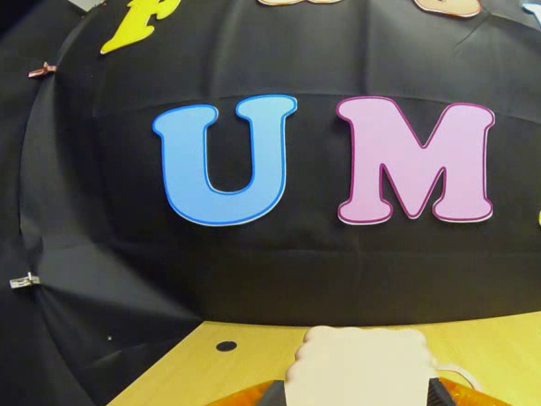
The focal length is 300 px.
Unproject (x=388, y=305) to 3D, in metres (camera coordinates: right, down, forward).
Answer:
(0.282, 0.284, 0.636)

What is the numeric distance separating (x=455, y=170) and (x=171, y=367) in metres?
0.869

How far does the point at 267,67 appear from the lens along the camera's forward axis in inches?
24.19

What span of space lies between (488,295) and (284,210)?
578mm

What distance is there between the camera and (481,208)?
0.541 metres

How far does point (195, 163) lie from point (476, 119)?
25.38 inches

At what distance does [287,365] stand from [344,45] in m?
0.847

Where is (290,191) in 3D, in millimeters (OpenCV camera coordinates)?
(43, -27, 633)

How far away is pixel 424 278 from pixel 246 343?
20.14 inches

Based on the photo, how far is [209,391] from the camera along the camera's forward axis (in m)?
0.519

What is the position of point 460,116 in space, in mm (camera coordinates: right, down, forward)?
(399, -239, 538)

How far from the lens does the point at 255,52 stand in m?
0.618

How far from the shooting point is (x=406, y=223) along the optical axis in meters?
0.592

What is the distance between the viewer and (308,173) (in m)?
0.623

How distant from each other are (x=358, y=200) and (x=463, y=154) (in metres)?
0.267

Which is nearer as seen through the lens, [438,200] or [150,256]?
[438,200]

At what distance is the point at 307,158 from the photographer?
0.620 meters

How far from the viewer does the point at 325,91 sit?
0.594 m

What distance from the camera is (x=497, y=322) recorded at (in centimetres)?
58.5

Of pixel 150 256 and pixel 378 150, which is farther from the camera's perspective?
pixel 150 256
